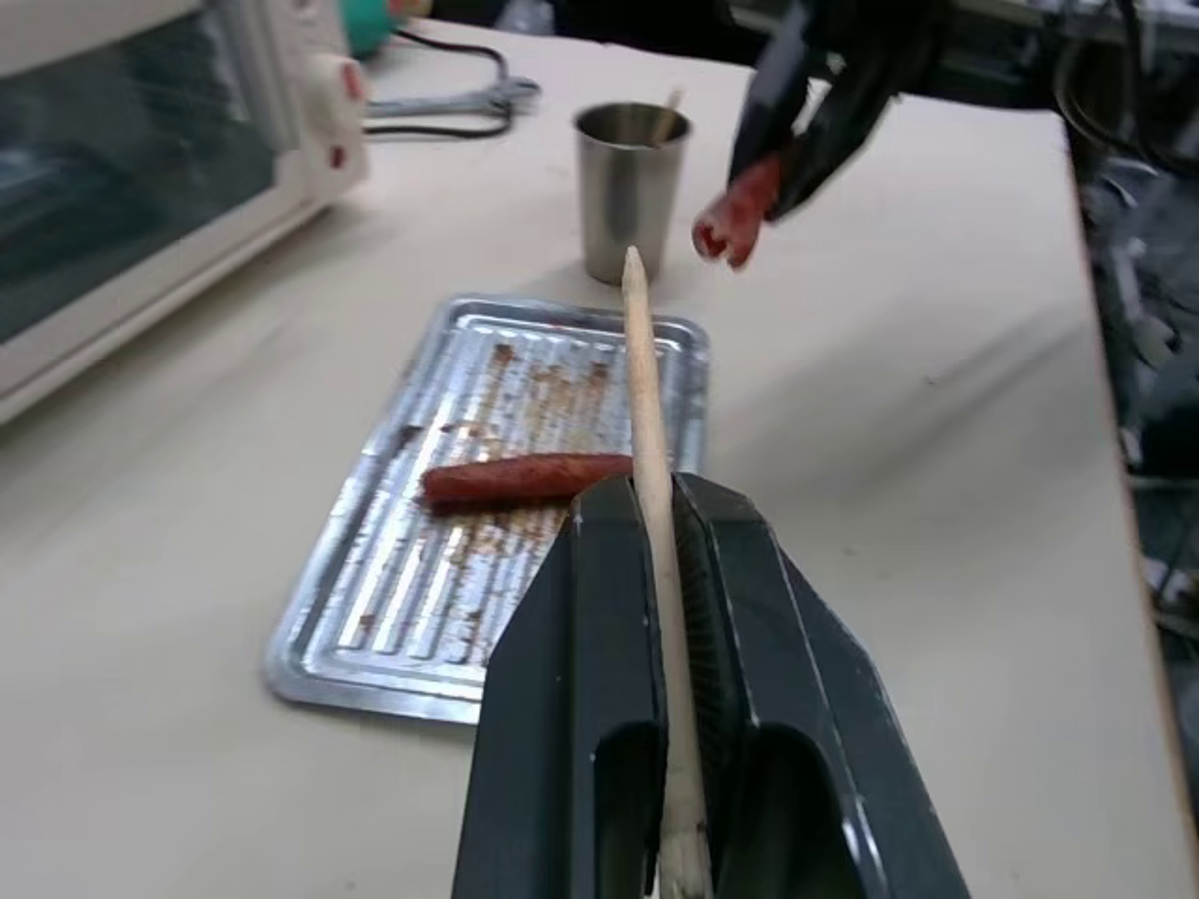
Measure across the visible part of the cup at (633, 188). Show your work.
Real size ≈ 5.1 cm
Endpoints: (580, 192), (677, 186)
Size in pixels = √((677 - 580)² + (192 - 186)²) = 97 px
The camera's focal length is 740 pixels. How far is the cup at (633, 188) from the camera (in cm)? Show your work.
Distance from the camera = focal length · real size / size in pixels = 740 · 5.1 / 97 = 38.9 cm
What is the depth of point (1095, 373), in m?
0.380
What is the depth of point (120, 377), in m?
0.354
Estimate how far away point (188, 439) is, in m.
0.325
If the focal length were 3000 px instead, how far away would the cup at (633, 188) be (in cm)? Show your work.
Distance from the camera = focal length · real size / size in pixels = 3000 · 5.1 / 97 = 157.7 cm
